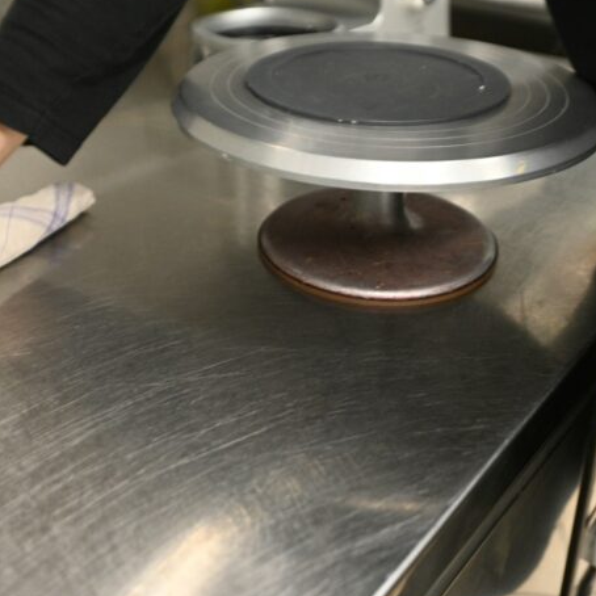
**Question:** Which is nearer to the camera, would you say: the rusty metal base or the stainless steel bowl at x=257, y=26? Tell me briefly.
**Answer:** Closer: the rusty metal base

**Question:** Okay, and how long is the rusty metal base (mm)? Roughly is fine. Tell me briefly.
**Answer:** Maybe 178 millimetres.

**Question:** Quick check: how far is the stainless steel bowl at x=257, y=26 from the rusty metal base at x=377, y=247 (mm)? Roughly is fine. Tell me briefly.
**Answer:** About 463 millimetres, straight-line.

